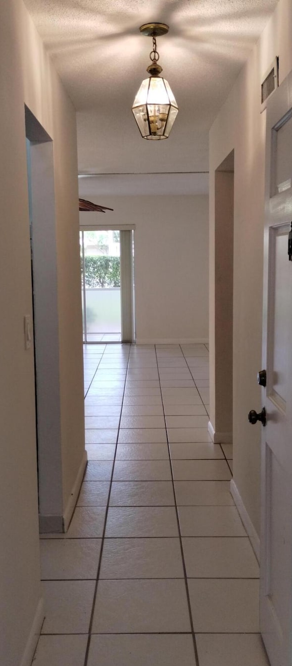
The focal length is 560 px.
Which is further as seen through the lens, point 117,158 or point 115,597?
point 117,158

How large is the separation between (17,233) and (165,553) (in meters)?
1.71

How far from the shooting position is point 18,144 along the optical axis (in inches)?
77.1

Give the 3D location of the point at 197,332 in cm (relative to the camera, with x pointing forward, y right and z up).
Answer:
(945, 88, 1)

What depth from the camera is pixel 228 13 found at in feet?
7.46

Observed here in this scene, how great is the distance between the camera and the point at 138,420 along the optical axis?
16.3ft

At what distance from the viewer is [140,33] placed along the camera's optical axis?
2.46 m

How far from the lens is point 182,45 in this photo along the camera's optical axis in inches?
103

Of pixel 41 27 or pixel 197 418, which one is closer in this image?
pixel 41 27

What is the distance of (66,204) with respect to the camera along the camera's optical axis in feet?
10.7

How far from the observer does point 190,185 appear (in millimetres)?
7831

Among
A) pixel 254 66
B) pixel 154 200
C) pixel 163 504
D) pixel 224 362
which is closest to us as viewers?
pixel 254 66

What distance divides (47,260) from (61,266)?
0.53 feet

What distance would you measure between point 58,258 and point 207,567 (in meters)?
1.69

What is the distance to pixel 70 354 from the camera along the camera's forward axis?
3324mm

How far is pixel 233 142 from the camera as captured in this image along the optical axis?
10.9ft

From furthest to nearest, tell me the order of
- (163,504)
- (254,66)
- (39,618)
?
1. (163,504)
2. (254,66)
3. (39,618)

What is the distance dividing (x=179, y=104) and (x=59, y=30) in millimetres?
1411

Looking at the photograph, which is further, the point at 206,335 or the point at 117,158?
the point at 206,335

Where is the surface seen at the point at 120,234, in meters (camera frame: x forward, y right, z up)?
(9.35, -0.43, 1.65)

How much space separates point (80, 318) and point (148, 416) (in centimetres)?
154

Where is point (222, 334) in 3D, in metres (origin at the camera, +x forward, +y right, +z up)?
(4.38, 0.60, -0.02)

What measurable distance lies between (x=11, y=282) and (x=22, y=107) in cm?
68
